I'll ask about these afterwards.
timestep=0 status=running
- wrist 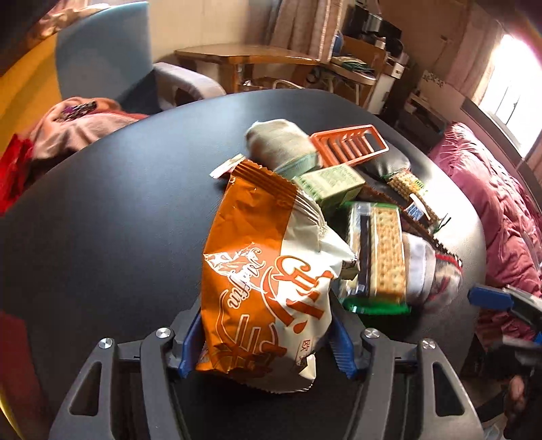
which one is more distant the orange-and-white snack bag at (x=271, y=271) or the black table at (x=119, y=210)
black table
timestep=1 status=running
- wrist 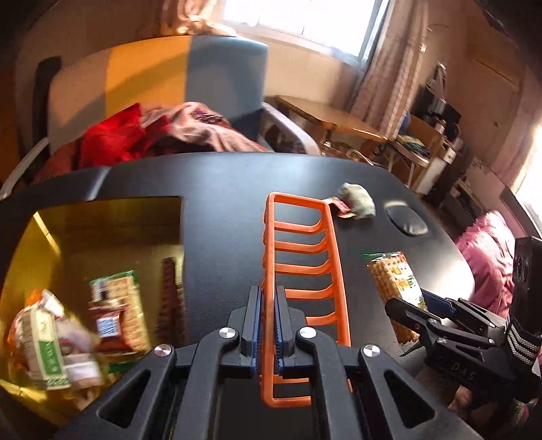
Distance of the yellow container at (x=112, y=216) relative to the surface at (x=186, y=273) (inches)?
5.6
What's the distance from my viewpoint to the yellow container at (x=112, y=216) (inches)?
9.3
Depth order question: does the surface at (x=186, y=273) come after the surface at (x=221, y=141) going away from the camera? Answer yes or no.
no
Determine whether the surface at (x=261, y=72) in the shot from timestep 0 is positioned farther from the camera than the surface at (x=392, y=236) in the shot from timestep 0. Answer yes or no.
yes
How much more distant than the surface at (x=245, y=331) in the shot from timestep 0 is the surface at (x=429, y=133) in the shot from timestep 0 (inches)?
53.6
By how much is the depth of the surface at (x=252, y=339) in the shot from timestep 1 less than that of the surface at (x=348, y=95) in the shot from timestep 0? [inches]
49.7
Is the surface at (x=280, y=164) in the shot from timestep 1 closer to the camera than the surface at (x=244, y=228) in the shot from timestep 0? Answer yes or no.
no
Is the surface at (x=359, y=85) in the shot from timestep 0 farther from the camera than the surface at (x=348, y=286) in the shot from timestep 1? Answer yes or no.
yes
